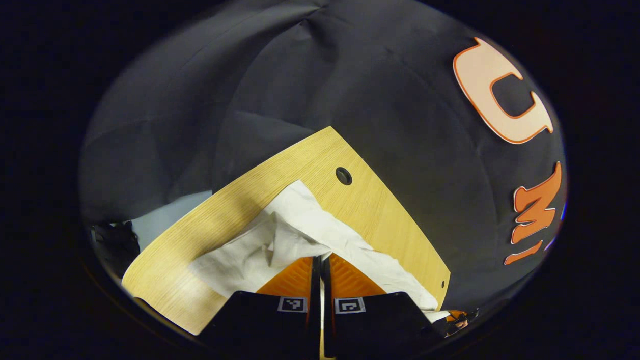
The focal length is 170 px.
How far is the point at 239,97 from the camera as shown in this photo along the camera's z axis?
0.343 m

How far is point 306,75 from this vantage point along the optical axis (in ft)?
1.193

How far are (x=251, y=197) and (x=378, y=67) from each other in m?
0.455

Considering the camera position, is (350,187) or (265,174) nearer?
(265,174)

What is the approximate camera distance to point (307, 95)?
42.8cm

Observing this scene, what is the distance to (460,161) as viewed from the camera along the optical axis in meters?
0.333

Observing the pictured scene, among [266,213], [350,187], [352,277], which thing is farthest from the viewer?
[350,187]

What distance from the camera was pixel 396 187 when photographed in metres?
0.550

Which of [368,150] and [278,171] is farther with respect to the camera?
[368,150]

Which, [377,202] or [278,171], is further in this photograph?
[377,202]

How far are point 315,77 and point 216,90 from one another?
0.267 m

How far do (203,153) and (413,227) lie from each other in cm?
83.8

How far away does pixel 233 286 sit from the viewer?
14.9 cm

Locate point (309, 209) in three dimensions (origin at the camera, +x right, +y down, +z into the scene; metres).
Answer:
(-0.020, 0.063, 0.307)

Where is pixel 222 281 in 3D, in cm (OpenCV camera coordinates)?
(-13.0, 15.2, 14.5)

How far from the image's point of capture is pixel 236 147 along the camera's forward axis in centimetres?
48.8

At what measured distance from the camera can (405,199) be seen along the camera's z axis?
1.833 feet

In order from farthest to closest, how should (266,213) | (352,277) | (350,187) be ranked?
(350,187)
(266,213)
(352,277)

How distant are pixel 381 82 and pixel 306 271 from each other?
467 millimetres

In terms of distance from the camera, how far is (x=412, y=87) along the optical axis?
0.297m

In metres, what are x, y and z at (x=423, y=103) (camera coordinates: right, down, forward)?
(0.260, -0.222, 0.308)

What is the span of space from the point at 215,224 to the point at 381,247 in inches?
15.63

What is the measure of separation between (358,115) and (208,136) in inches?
18.22
